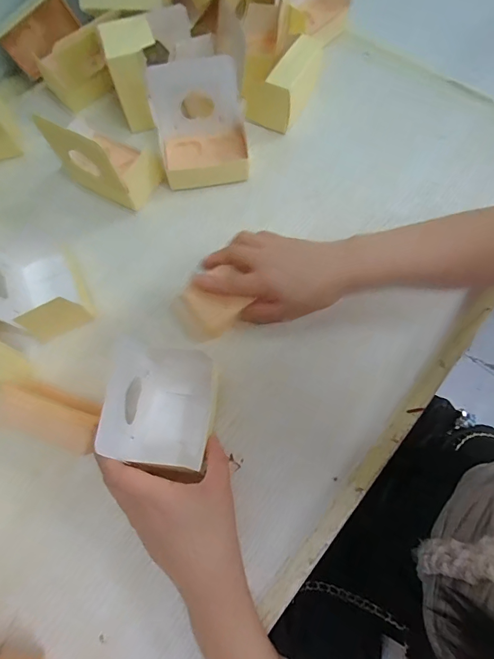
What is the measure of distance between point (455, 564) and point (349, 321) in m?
0.227

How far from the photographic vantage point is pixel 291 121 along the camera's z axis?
0.463m

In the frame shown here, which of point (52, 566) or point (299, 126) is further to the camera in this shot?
point (299, 126)

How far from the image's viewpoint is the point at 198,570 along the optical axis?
0.876ft

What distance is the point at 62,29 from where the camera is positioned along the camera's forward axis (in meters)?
0.502

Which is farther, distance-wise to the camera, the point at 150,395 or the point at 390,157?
the point at 390,157

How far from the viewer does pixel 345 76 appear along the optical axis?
48.5 cm

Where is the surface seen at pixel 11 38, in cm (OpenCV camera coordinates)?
(-30.5, -37.7, 48.7)

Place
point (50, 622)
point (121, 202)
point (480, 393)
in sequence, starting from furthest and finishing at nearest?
1. point (480, 393)
2. point (121, 202)
3. point (50, 622)

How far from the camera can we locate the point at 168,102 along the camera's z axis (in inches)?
16.79

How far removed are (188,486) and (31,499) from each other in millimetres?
163

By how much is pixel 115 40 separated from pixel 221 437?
1.447 ft

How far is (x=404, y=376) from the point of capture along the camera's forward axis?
0.378 metres

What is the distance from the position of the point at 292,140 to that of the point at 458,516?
438mm

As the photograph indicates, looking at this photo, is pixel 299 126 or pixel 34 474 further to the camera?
pixel 299 126

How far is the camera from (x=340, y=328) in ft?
1.311

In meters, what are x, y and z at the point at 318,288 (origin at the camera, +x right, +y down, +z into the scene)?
(0.067, -0.038, 0.354)

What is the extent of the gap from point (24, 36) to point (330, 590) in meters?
0.792

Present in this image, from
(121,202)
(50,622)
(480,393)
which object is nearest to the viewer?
(50,622)

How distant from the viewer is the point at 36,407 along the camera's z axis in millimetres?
315

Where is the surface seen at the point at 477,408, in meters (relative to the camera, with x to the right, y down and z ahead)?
(0.643, 0.221, 1.049)

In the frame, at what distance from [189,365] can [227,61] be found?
32.1 cm

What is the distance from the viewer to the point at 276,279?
1.177 ft
